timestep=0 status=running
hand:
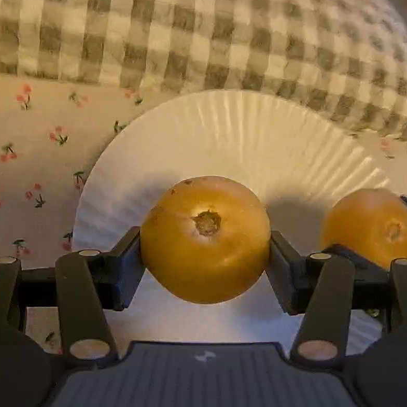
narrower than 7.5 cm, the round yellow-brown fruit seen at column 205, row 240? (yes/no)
Yes.
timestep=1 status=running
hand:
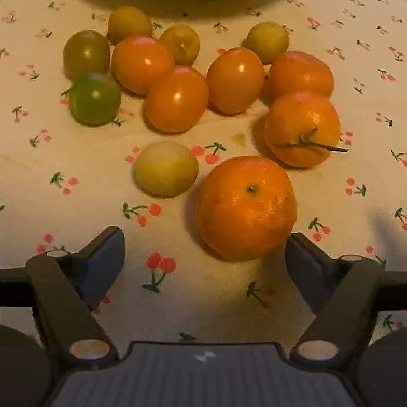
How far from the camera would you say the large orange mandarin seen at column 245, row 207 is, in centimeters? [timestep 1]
I'd estimate 14.1 cm.
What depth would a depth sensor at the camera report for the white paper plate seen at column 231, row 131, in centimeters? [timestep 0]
The white paper plate seen at column 231, row 131 sits about 23.8 cm away.
